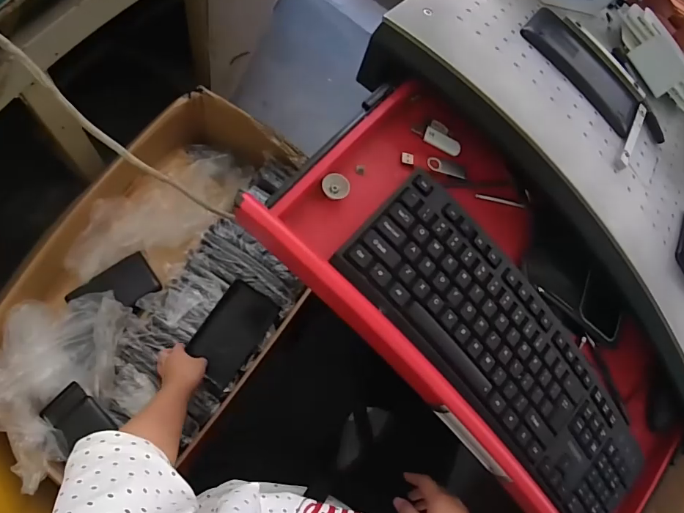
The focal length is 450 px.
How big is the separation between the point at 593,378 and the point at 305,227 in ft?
1.14

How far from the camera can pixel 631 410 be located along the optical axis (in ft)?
1.49

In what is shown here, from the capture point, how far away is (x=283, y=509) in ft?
1.06

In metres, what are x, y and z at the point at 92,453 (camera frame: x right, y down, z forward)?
(-0.165, 0.131, 0.247)

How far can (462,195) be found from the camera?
18.29 inches

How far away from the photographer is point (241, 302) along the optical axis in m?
0.70

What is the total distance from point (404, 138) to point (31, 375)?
2.057ft

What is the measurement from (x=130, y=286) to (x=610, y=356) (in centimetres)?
73.8

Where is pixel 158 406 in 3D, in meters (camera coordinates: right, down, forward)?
(-0.190, 0.155, 0.422)

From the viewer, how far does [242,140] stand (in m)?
0.78

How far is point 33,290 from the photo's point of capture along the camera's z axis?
2.037 feet

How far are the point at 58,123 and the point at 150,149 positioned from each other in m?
0.18

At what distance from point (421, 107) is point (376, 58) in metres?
0.08

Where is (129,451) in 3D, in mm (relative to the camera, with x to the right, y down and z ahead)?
(-141, 132, 259)

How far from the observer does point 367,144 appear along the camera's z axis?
0.46 m

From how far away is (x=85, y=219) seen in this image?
649mm

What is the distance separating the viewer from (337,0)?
1.36 meters

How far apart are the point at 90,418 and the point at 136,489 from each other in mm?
454
